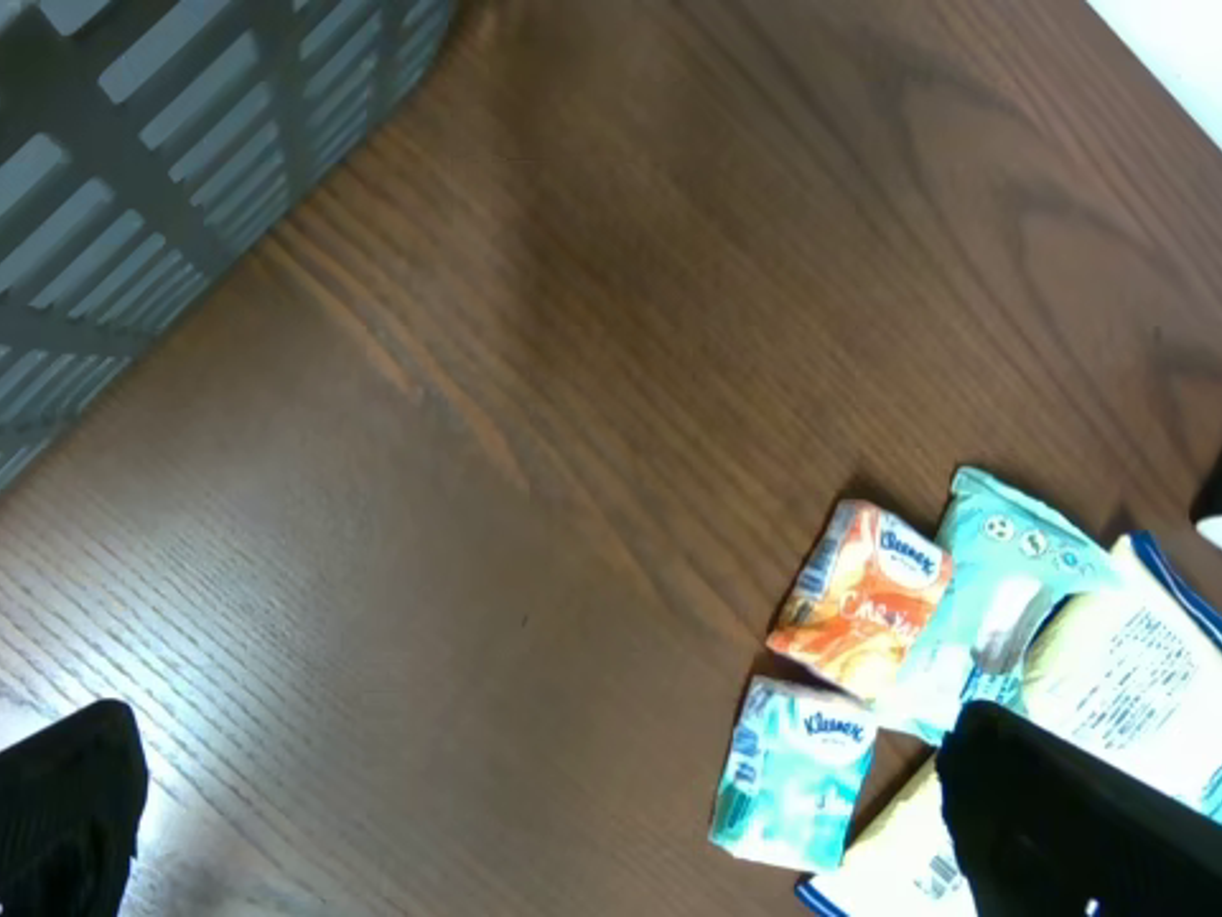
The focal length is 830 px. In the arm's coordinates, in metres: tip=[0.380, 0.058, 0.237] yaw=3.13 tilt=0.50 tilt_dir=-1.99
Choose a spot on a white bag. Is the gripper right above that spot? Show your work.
White bag: pixel (1169, 686)
Where the gripper would land: (403, 544)
Offset right in the image: about 0.324 m
Offset up in the image: about -0.061 m
Image right, in the arm's axes = (cos(yaw), sin(yaw)) = (cos(3.13), sin(3.13)) = (-1.000, 0.012)
Image up, in the arm's axes = (-sin(yaw), cos(yaw)) = (-0.012, -1.000)
Move = offset right * image right + offset up * image up = 0.324 * (-1.000, 0.012) + (-0.061) * (-0.012, -1.000) = (-0.323, 0.065) m
New position = tip + move = (0.380, 0.058) + (-0.323, 0.065) = (0.057, 0.123) m
Distance to move = sqrt((-0.323)^2 + 0.065^2) = 0.329 m
Lined up (within 0.02 m)? 0.329 >= 0.02, so no
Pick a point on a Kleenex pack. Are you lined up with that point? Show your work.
Kleenex pack: pixel (798, 762)
Where the gripper would land: (403, 544)
Offset right in the image: about 0.159 m
Offset up in the image: about -0.089 m
Image right, in the arm's axes = (cos(yaw), sin(yaw)) = (cos(3.13), sin(3.13)) = (-1.000, 0.012)
Image up, in the arm's axes = (-sin(yaw), cos(yaw)) = (-0.012, -1.000)
Move = offset right * image right + offset up * image up = 0.159 * (-1.000, 0.012) + (-0.089) * (-0.012, -1.000) = (-0.158, 0.091) m
New position = tip + move = (0.380, 0.058) + (-0.158, 0.091) = (0.222, 0.149) m
Distance to move = sqrt((-0.158)^2 + 0.091^2) = 0.182 m
Lined up (within 0.02 m)? 0.182 >= 0.02, so no
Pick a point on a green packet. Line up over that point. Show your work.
Green packet: pixel (1001, 574)
Where the gripper would land: (403, 544)
Offset right in the image: about 0.253 m
Offset up in the image: about -0.014 m
Image right, in the arm's axes = (cos(yaw), sin(yaw)) = (cos(3.13), sin(3.13)) = (-1.000, 0.012)
Image up, in the arm's axes = (-sin(yaw), cos(yaw)) = (-0.012, -1.000)
Move = offset right * image right + offset up * image up = 0.253 * (-1.000, 0.012) + (-0.014) * (-0.012, -1.000) = (-0.253, 0.017) m
New position = tip + move = (0.380, 0.058) + (-0.253, 0.017) = (0.127, 0.075) m
Distance to move = sqrt((-0.253)^2 + 0.017^2) = 0.254 m
Lined up before the move (within 0.02 m)? 0.254 >= 0.02, so no
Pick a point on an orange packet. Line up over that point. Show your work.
Orange packet: pixel (864, 592)
Where the gripper would land: (403, 544)
Offset right in the image: about 0.186 m
Offset up in the image: about -0.020 m
Image right, in the arm's axes = (cos(yaw), sin(yaw)) = (cos(3.13), sin(3.13)) = (-1.000, 0.012)
Image up, in the arm's axes = (-sin(yaw), cos(yaw)) = (-0.012, -1.000)
Move = offset right * image right + offset up * image up = 0.186 * (-1.000, 0.012) + (-0.020) * (-0.012, -1.000) = (-0.186, 0.022) m
New position = tip + move = (0.380, 0.058) + (-0.186, 0.022) = (0.194, 0.080) m
Distance to move = sqrt((-0.186)^2 + 0.022^2) = 0.187 m
Lined up before the move (within 0.02 m)? 0.187 >= 0.02, so no
